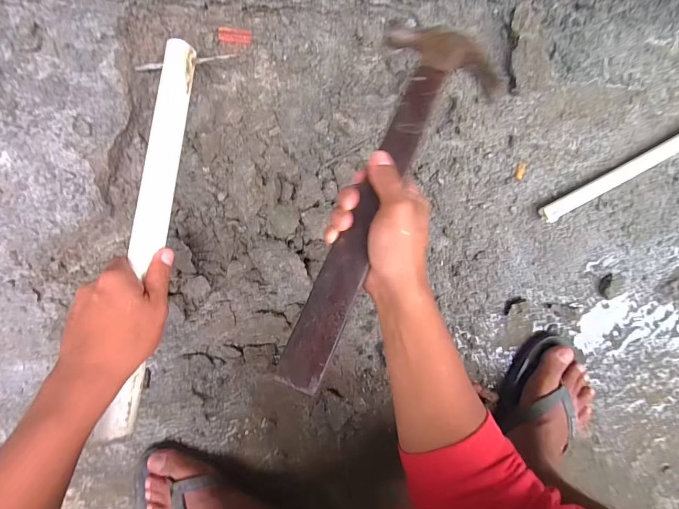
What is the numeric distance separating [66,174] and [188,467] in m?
0.41

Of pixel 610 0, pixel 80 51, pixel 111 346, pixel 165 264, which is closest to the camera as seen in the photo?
pixel 111 346

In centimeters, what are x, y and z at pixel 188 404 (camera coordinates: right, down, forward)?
(-21.1, 20.8, 51.0)

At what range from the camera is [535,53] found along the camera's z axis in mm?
463

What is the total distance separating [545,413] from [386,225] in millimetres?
371

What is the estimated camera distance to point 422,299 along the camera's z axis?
302mm

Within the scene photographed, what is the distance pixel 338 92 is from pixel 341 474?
53.8 centimetres

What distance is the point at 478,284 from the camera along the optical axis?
0.52 m

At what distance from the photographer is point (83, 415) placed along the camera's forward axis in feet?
0.88

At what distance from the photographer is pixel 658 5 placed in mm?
490

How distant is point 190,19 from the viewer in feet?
1.48

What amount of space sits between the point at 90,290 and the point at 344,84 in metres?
0.38

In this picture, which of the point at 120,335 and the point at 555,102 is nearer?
the point at 120,335

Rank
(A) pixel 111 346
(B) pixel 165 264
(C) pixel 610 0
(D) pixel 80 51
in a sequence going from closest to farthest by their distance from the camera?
(A) pixel 111 346
(B) pixel 165 264
(D) pixel 80 51
(C) pixel 610 0

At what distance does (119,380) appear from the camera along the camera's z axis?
0.29 meters

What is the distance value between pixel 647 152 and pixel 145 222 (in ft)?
2.16

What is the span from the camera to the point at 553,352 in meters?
0.51

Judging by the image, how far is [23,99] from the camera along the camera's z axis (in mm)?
428

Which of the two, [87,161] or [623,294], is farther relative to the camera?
[623,294]

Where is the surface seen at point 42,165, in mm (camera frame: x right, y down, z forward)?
(-359, -108, 442)

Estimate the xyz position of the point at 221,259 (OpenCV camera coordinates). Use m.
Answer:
(-0.159, 0.007, 0.493)

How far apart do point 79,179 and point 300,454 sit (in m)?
0.47

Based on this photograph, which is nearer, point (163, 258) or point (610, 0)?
point (163, 258)
